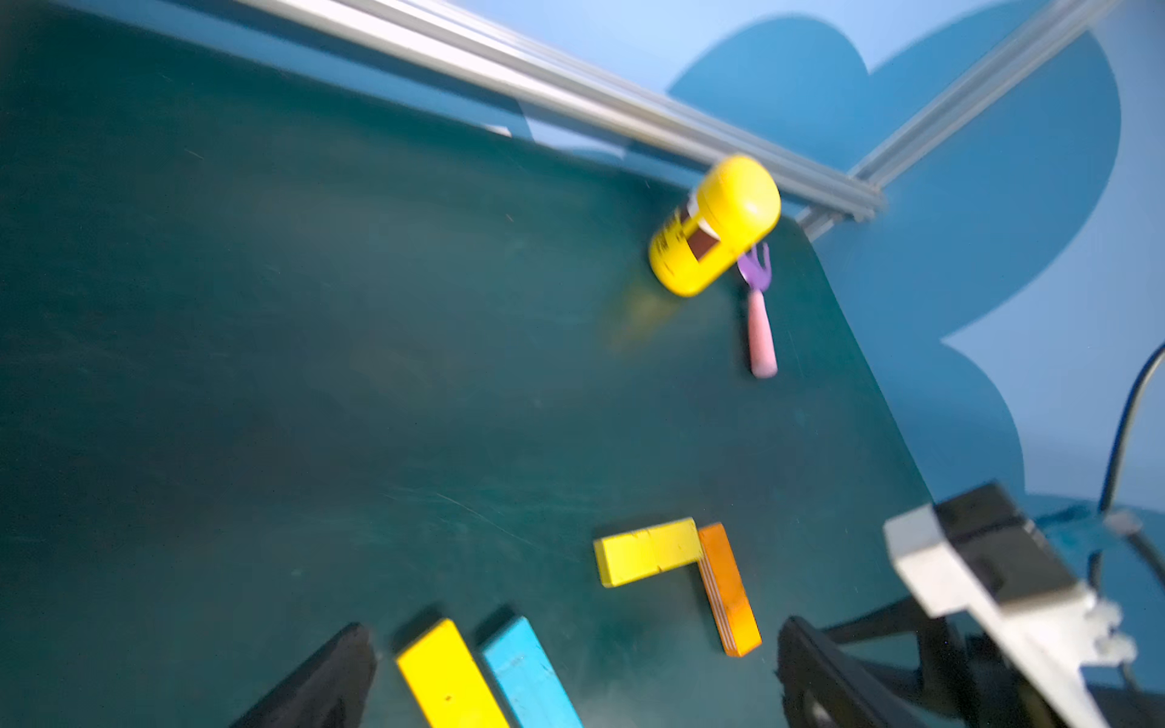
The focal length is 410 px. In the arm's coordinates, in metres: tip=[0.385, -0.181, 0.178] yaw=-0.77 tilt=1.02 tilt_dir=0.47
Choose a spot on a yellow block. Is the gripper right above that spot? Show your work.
Yellow block: pixel (633, 554)
Where the gripper would land: (434, 610)
Gap right in the picture ≈ 0.124 m
Gap up in the picture ≈ 0.031 m
Picture right, in the arm's axes = (cos(yaw), sin(yaw)) = (cos(-0.77), sin(-0.77)) = (0.718, -0.696)
Picture up, in the arm's axes = (-sin(yaw), cos(yaw)) = (0.696, 0.718)
Move = gap right · picture right + gap up · picture up = 0.124 · (0.718, -0.696) + 0.031 · (0.696, 0.718) = (0.111, -0.064) m
Goal = tip + move = (0.385, -0.181) + (0.111, -0.064) = (0.496, -0.245) m
Length of the move = √(0.111² + (-0.064)²) = 0.128 m
Lined up (within 0.02 m)? 0.128 ≥ 0.02, so no
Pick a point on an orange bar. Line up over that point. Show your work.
Orange bar: pixel (718, 565)
Where the gripper would land: (434, 610)
Gap right in the picture ≈ 0.201 m
Gap up in the picture ≈ 0.028 m
Picture right, in the arm's axes = (cos(yaw), sin(yaw)) = (cos(-0.77), sin(-0.77)) = (0.718, -0.696)
Picture up, in the arm's axes = (-sin(yaw), cos(yaw)) = (0.696, 0.718)
Move = gap right · picture right + gap up · picture up = 0.201 · (0.718, -0.696) + 0.028 · (0.696, 0.718) = (0.164, -0.120) m
Goal = tip + move = (0.385, -0.181) + (0.164, -0.120) = (0.549, -0.301) m
Length of the move = √(0.164² + (-0.120)²) = 0.203 m
Lined up before the move (within 0.02 m)? 0.203 ≥ 0.02, so no
